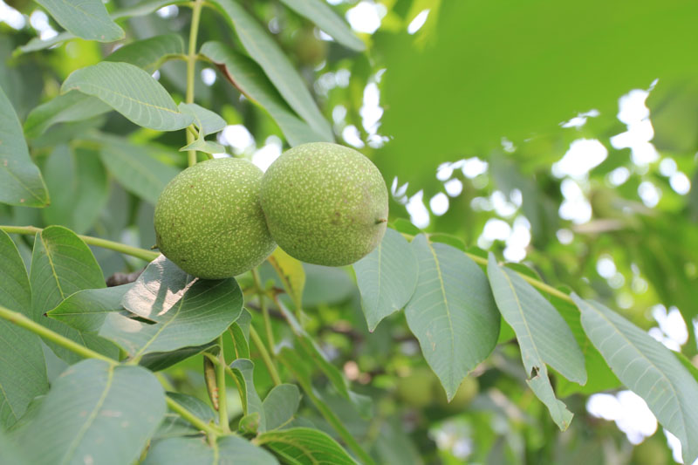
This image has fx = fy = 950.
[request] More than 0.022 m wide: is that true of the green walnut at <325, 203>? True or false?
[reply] true
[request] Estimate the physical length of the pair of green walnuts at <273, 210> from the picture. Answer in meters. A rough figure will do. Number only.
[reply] 0.09
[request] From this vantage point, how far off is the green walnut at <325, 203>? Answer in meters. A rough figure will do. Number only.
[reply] 0.34
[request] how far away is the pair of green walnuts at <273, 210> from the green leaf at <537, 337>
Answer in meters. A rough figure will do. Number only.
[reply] 0.12
